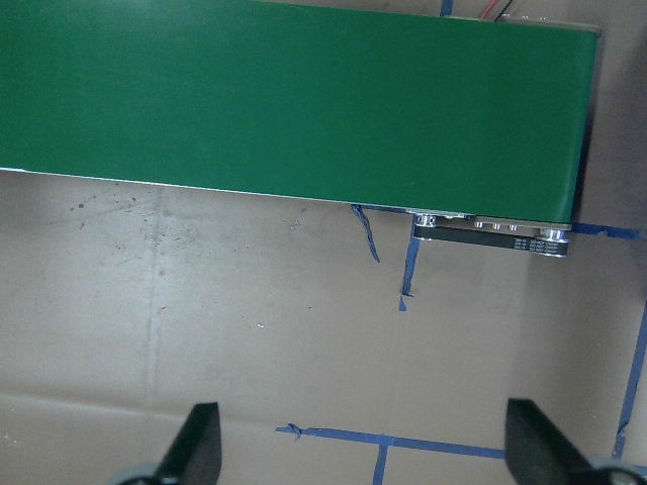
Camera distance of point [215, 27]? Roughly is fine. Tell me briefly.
Around 37 cm.

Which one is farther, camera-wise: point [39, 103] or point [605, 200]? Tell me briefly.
point [605, 200]

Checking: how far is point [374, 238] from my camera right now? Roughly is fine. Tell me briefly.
Somewhere near 46 cm.

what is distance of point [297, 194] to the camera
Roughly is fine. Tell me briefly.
Estimated at 38 cm.

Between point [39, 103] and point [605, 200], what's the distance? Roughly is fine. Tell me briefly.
Around 51 cm, point to point.

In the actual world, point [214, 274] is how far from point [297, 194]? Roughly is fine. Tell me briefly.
Around 14 cm, point to point.

